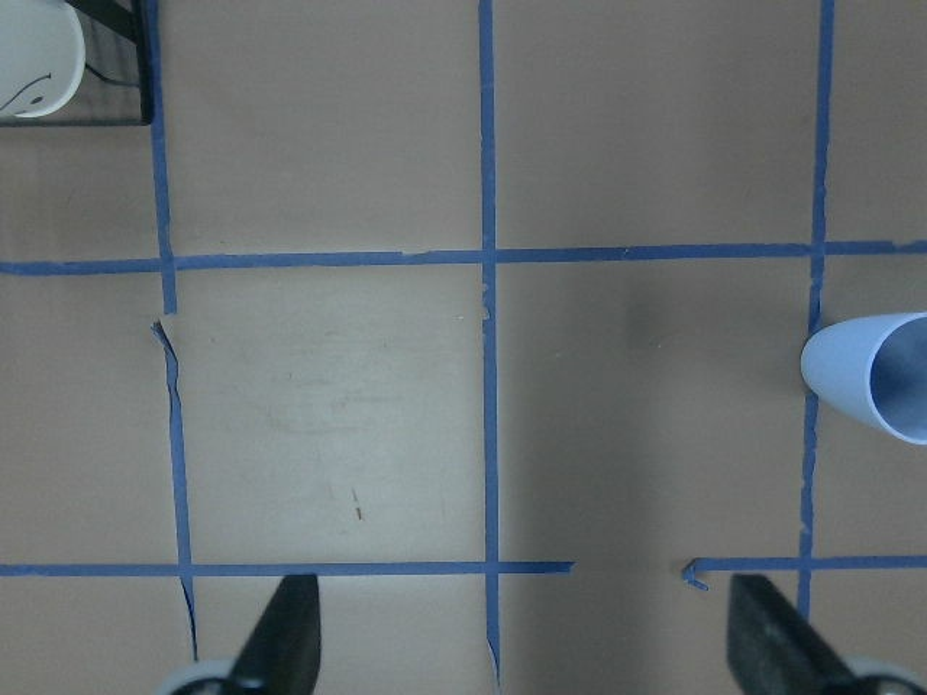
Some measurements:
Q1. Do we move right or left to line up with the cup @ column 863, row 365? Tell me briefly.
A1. Right, no doubt.

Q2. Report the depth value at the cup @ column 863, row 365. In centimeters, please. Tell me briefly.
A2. Approximately 39.5 cm.

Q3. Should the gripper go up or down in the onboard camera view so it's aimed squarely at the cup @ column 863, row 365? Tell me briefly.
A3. Up.

